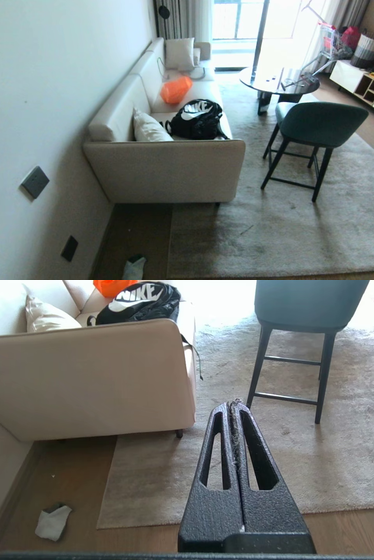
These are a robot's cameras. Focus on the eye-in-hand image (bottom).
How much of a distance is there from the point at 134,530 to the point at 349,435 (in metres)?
1.10

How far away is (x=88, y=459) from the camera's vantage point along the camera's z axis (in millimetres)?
1323

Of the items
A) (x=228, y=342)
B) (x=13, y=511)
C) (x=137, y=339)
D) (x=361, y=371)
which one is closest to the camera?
(x=137, y=339)

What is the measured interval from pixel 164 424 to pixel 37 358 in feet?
1.75

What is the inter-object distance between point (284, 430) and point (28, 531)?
4.109 ft

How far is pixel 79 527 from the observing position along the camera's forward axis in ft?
3.61

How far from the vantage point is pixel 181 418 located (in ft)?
3.68

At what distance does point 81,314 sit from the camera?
1498 millimetres

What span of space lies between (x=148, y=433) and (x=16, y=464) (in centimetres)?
61.3

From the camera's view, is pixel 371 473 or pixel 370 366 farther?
pixel 370 366

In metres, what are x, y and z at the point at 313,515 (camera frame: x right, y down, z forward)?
(0.510, 0.389, 0.969)

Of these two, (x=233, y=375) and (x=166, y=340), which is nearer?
(x=166, y=340)

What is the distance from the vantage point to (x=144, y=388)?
99.3 centimetres

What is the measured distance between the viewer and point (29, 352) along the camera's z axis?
88.6cm

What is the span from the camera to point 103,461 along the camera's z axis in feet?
4.27

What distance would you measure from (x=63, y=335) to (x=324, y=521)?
116.2 centimetres

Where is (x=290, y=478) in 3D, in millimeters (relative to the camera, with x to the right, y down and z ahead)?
(461, 263, 1079)

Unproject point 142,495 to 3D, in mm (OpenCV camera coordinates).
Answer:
(-194, 339, 1139)

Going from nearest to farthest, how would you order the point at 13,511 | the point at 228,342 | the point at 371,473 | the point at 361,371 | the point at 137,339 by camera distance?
the point at 137,339 → the point at 371,473 → the point at 13,511 → the point at 361,371 → the point at 228,342

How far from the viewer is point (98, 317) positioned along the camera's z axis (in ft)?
4.05

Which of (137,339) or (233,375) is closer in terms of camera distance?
(137,339)

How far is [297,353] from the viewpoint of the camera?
1664 millimetres

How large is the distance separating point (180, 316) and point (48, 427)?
82.0cm
